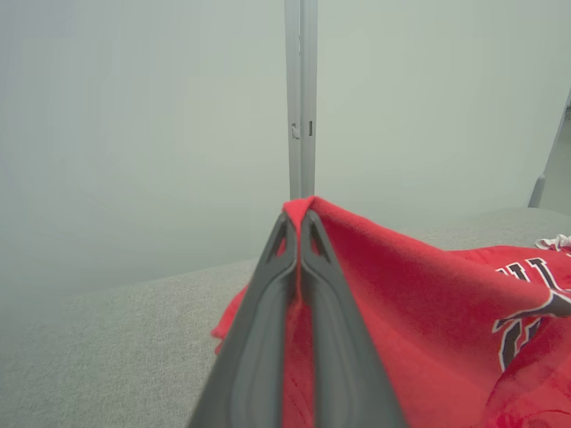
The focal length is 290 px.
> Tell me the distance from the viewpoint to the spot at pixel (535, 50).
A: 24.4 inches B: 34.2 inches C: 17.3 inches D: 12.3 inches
A: 24.4 inches
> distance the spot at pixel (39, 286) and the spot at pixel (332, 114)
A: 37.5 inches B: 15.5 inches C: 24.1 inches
C: 24.1 inches
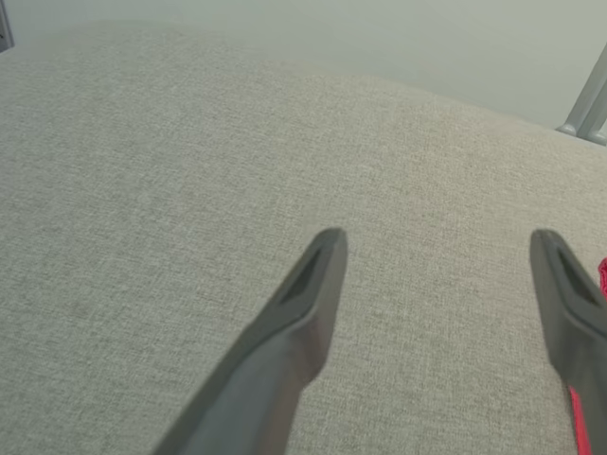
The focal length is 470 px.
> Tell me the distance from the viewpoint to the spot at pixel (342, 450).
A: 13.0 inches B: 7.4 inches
B: 7.4 inches
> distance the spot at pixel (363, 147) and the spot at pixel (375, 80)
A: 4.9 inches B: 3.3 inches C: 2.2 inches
A: 4.9 inches
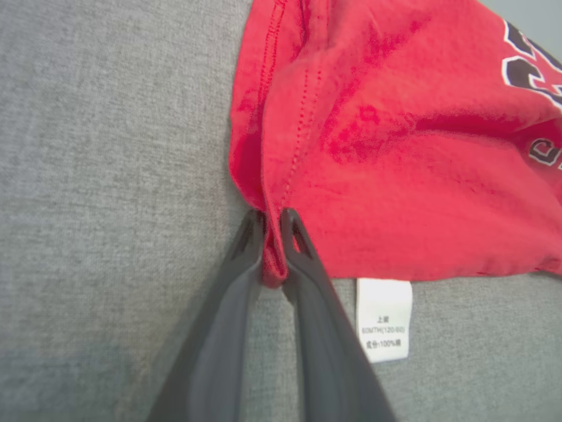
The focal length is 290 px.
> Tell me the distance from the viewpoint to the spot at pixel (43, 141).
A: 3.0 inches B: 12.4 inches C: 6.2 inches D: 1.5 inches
A: 3.0 inches
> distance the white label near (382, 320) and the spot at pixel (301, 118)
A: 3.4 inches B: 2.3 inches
A: 3.4 inches
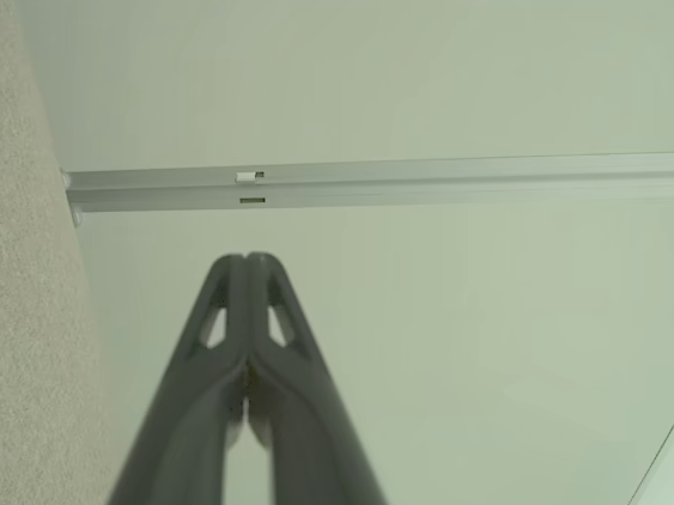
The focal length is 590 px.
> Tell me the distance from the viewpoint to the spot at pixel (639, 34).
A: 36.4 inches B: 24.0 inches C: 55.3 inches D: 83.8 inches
B: 24.0 inches
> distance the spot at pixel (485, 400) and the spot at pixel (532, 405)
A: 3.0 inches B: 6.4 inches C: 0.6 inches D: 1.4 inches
A: 3.0 inches
